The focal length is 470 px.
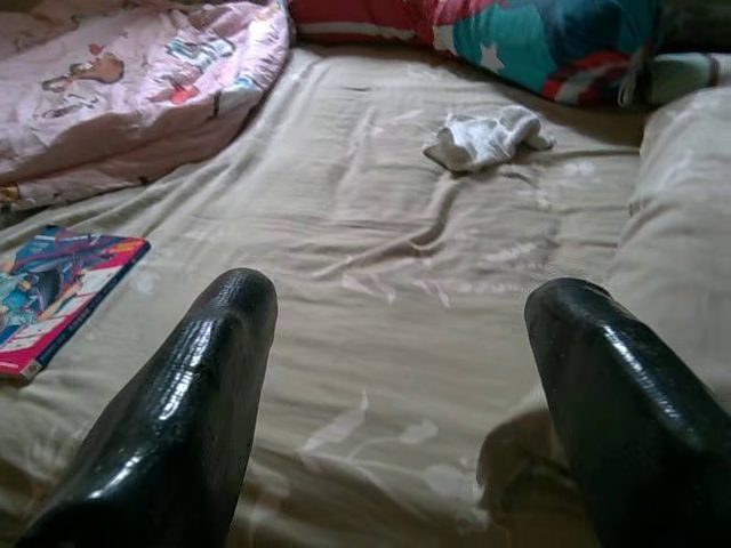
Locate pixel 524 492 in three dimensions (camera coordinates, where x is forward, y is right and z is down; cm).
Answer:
(32.2, 11.1, 15.2)

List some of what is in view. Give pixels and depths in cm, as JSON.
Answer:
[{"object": "white cloth", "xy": [484, 137], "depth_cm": 70.6}, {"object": "book", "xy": [51, 295], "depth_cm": 51.7}]

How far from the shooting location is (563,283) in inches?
3.79

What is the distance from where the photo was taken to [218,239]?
597 mm

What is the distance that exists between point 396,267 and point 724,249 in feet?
0.988

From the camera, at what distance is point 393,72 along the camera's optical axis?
3.087 feet

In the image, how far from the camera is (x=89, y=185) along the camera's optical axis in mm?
686

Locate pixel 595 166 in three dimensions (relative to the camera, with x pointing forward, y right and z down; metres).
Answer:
(0.656, 0.329, -0.156)

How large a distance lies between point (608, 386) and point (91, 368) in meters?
0.488

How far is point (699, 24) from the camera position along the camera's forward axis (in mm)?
824

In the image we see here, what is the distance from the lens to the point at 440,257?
543mm

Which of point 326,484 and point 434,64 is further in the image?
point 434,64

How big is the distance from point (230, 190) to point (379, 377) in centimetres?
40.1

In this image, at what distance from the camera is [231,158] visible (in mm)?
739

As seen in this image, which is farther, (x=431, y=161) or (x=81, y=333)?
(x=431, y=161)

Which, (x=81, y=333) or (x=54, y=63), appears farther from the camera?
(x=54, y=63)

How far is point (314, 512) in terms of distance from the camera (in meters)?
0.349

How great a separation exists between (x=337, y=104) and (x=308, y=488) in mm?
699
